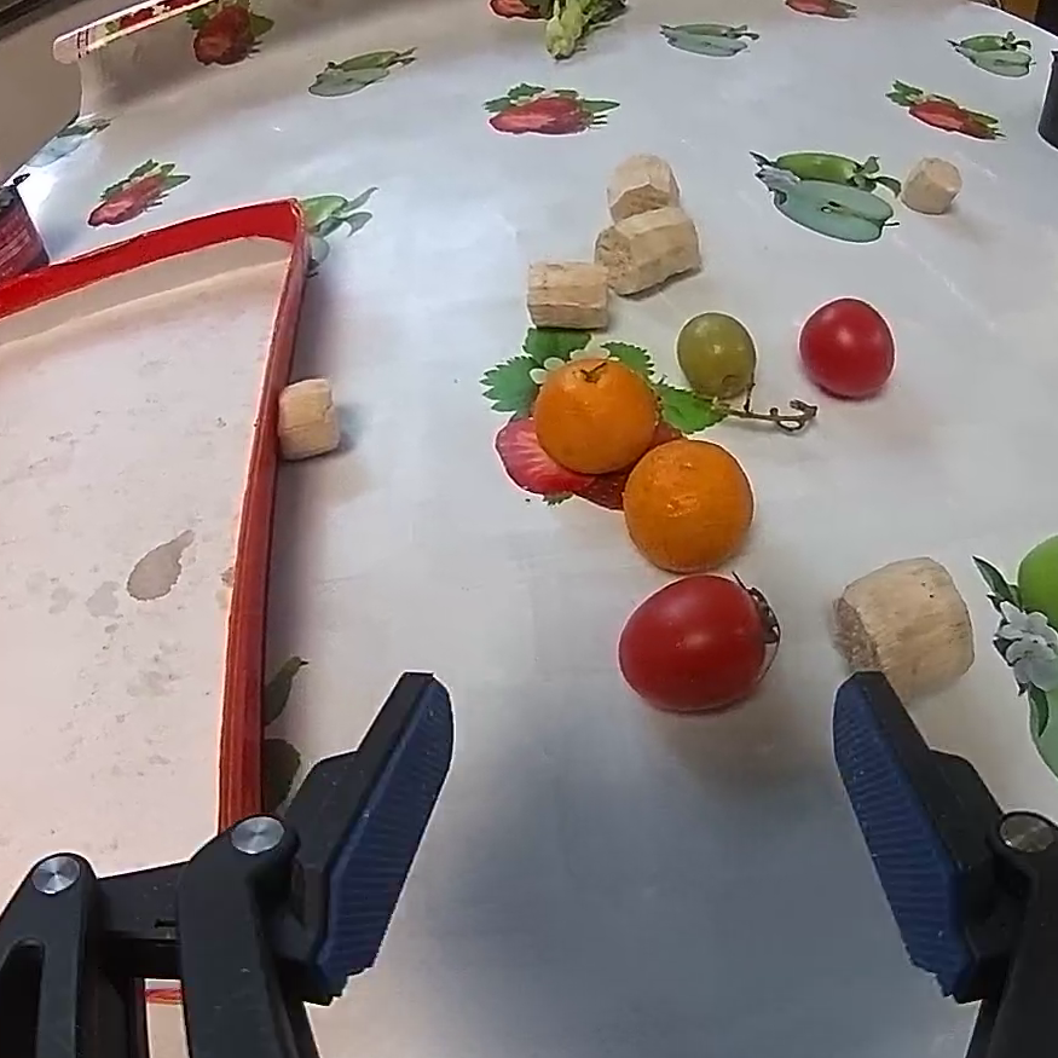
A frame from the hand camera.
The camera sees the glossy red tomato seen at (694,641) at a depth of 162 mm.
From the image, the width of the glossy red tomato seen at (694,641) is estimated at 38 mm.
